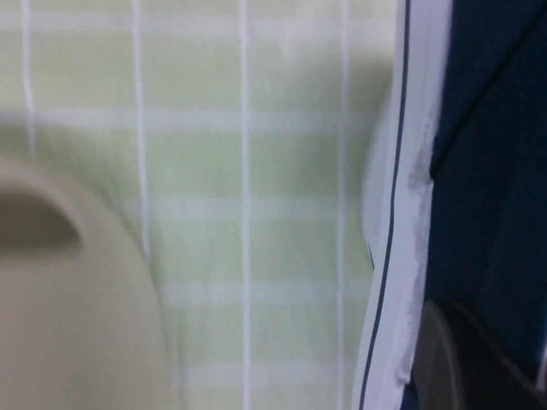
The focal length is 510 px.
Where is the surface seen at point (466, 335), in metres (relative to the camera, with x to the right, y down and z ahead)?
(0.037, 0.025, 0.099)

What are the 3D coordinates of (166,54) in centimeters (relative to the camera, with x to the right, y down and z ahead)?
(-4.9, -6.9, 23.7)

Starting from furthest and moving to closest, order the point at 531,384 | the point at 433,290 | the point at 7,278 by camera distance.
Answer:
the point at 7,278
the point at 433,290
the point at 531,384

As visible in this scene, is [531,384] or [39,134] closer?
[531,384]

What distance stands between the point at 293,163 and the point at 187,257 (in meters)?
0.068

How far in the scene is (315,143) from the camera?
250 mm

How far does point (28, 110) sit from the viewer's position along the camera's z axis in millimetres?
230

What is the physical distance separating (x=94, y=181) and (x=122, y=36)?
0.067 meters

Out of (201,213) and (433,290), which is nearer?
(433,290)

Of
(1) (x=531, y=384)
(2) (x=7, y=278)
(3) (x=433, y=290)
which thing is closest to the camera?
(1) (x=531, y=384)

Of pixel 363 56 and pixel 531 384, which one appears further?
pixel 363 56

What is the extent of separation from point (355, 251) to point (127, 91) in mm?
133

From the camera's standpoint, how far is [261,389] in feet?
0.839

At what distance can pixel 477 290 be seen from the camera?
0.104 meters

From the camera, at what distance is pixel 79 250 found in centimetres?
23.1

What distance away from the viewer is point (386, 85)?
253 millimetres

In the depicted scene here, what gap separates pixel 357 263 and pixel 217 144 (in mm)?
91

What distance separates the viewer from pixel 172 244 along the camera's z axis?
24.4 centimetres

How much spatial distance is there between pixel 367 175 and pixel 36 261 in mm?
159

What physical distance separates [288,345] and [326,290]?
33 millimetres

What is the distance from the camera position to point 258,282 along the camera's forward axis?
0.251m

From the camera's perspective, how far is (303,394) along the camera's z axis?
0.850ft

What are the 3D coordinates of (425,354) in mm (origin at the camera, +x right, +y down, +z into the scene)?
(33, 32, 112)
